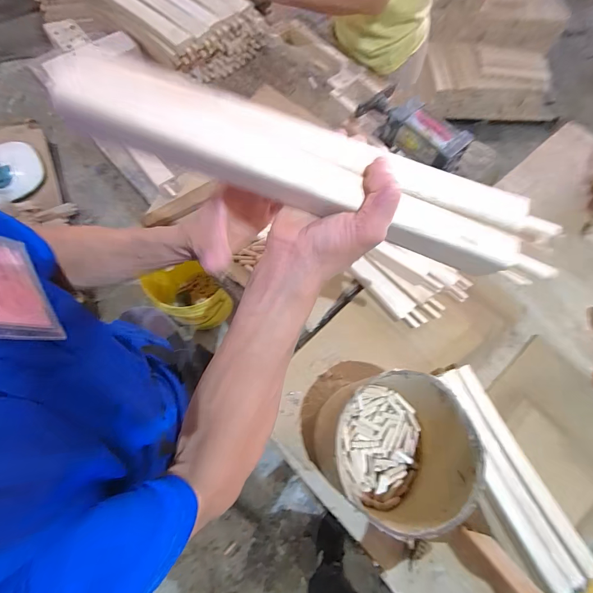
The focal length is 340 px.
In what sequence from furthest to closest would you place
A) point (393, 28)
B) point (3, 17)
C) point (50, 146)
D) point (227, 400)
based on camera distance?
1. point (3, 17)
2. point (50, 146)
3. point (393, 28)
4. point (227, 400)

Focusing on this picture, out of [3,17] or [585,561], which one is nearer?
[585,561]

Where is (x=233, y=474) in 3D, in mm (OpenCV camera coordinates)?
(-57, 161, 309)

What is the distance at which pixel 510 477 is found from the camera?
0.600 meters

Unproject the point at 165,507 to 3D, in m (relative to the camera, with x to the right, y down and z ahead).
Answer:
(-0.103, 0.166, 0.268)

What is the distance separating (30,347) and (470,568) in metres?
0.693

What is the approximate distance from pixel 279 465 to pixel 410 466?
0.815m

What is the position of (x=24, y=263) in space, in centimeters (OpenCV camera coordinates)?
(-22.8, -2.8, 28.6)

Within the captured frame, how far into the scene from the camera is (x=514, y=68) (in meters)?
1.745

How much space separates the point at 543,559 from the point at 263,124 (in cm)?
74.4

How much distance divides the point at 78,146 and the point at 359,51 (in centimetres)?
135.6

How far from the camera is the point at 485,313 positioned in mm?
746

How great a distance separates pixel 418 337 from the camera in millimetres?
716

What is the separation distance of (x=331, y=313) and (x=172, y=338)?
328 mm

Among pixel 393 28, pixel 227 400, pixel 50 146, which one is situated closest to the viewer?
pixel 227 400

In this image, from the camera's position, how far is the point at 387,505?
55.8 cm

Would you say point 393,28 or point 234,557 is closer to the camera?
point 393,28

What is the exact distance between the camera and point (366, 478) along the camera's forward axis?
1.886ft

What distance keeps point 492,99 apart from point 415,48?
1146 millimetres

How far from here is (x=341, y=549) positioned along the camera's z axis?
116.9cm

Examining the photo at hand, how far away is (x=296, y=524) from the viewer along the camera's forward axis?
1.224m

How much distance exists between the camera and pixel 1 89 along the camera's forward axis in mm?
1730

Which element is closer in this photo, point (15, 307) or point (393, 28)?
point (15, 307)
